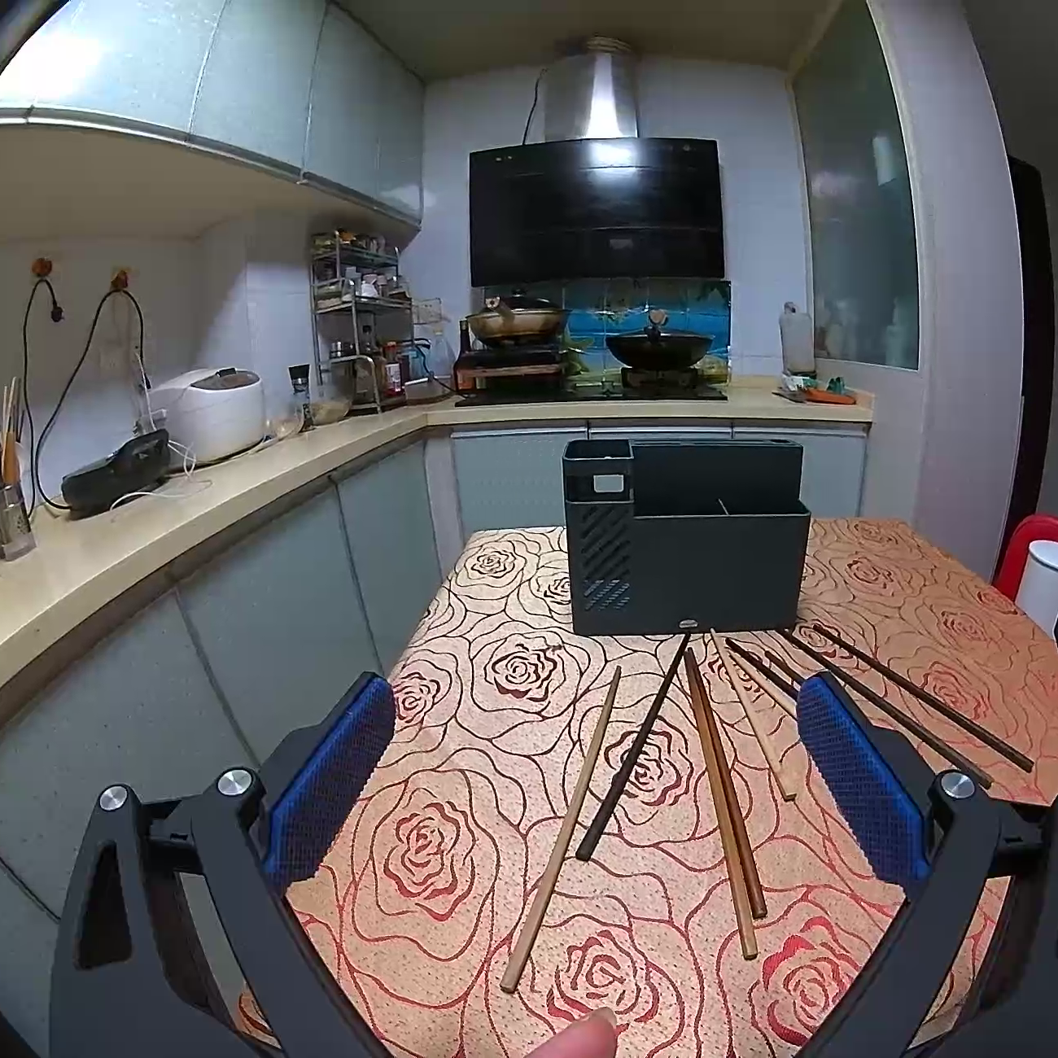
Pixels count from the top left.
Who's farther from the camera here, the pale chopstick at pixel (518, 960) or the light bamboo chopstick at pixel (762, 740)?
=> the light bamboo chopstick
